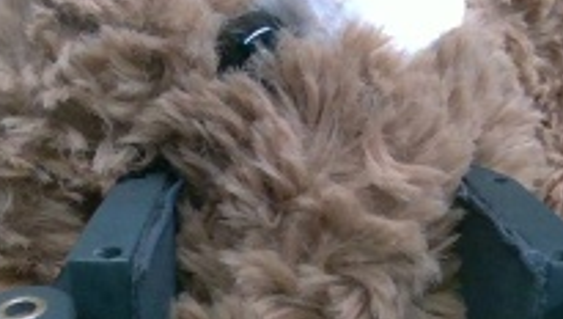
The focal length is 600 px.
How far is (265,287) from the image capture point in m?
0.094

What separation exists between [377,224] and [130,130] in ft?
0.142

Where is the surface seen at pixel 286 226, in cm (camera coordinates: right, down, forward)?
(0.1, 1.1, 9.6)

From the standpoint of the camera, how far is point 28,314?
7.5 cm

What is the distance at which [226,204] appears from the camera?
0.321ft

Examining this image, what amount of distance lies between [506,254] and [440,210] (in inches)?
0.60

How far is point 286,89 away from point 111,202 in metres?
0.034

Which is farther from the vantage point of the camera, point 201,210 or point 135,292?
point 201,210

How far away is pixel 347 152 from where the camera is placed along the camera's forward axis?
0.099 metres

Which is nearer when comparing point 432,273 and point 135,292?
point 135,292

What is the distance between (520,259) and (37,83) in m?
0.078

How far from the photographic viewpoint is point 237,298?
0.309 ft

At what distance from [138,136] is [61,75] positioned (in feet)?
0.049

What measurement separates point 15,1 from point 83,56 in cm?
1.4

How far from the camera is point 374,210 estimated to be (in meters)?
0.097

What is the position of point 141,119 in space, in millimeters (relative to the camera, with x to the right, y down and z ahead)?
(-23, -6, 98)

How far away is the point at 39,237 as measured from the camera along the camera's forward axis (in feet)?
0.335

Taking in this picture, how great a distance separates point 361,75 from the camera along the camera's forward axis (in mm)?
100

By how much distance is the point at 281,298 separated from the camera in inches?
3.72

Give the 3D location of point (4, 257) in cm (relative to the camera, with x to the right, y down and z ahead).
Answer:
(-4.9, 1.7, 10.3)
